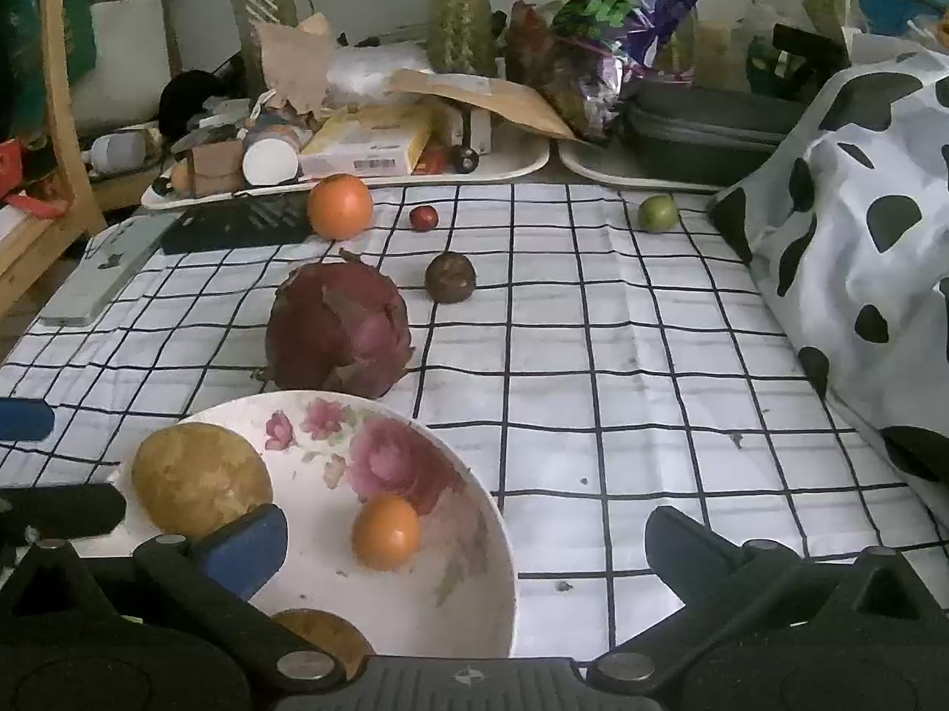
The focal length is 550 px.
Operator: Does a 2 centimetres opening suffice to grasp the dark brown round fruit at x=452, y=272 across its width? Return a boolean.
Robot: False
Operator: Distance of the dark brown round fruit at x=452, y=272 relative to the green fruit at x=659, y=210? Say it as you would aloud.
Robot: Seventeen centimetres
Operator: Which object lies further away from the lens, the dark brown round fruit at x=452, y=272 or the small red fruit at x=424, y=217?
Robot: The small red fruit
